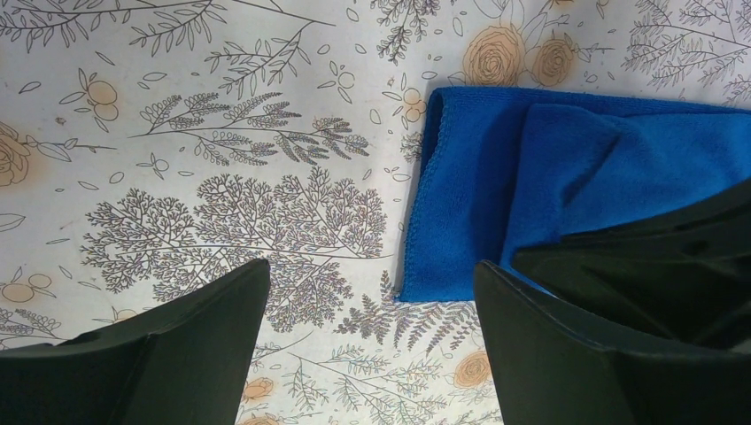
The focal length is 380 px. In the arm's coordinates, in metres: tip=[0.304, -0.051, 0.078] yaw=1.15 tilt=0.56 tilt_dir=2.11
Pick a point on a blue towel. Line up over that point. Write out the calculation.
Blue towel: pixel (551, 164)
Going straight down, the gripper lands at: (328, 200)
Gap right in the picture: about 0.134 m
Gap up in the picture: about 0.014 m
Picture right, in the arm's axes = (cos(yaw), sin(yaw)) = (cos(1.15), sin(1.15)) = (0.408, 0.913)
Picture up, in the arm's axes = (-sin(yaw), cos(yaw)) = (-0.913, 0.408)
Move = gap right * picture right + gap up * picture up = 0.134 * (0.408, 0.913) + 0.014 * (-0.913, 0.408) = (0.042, 0.128) m
New position = tip + move = (0.304, -0.051) + (0.042, 0.128) = (0.346, 0.077) m
Length of the move = sqrt(0.042^2 + 0.128^2) = 0.135 m
Lined up already (within 0.02 m)? 0.135 >= 0.02, so no
